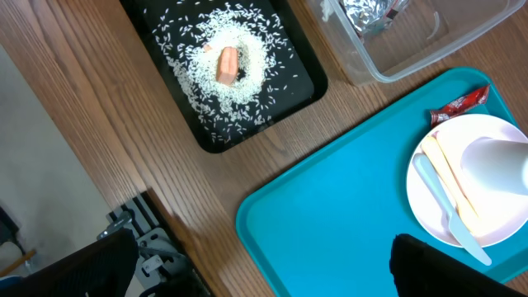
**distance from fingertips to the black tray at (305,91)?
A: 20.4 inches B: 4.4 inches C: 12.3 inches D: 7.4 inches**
C

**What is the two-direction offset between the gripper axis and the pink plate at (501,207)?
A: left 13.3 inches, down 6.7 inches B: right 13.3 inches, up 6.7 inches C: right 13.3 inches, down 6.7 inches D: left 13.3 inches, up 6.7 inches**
C

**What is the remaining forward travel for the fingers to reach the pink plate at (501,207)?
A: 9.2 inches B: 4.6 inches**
A

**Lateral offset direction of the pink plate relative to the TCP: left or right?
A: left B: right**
B

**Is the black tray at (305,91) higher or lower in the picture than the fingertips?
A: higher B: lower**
A

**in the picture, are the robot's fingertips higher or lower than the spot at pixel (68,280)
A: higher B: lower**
A

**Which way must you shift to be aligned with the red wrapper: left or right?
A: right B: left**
A

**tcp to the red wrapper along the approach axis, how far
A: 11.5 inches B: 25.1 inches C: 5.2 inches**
A

